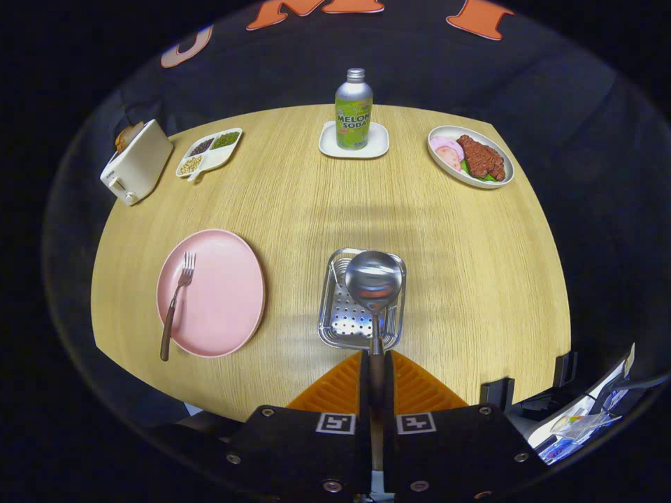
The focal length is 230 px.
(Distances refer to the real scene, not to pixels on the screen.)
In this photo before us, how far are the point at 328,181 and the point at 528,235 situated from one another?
0.386 metres

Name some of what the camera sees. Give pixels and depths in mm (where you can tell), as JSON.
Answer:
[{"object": "soda bottle", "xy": [354, 109], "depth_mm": 306}, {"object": "holder", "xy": [361, 323]}, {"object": "tabletop", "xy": [470, 265], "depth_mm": 301}, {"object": "pink plate", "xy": [211, 292], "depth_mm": 311}, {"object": "fork", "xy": [168, 332]}, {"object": "spoon", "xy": [373, 281]}]

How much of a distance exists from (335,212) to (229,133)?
1.353 feet

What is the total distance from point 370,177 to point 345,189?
0.053 m

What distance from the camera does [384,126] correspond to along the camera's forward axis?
452mm

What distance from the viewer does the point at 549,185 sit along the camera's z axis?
420 mm

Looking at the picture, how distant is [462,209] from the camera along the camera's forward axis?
1.125 ft

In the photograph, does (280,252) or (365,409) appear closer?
(365,409)

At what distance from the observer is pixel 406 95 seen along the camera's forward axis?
1.638 ft

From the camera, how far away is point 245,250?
31.9 cm

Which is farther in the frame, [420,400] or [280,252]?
[280,252]

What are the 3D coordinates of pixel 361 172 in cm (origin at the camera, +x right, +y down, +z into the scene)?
(4.1, -16.5, 39.2)

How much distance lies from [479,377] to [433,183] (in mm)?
380

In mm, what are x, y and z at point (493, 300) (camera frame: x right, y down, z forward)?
(231, 84, 274)

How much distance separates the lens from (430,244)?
321mm

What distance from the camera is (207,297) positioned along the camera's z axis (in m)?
0.309

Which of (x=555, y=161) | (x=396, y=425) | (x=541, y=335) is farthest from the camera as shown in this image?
(x=555, y=161)

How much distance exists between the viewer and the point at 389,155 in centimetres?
40.8
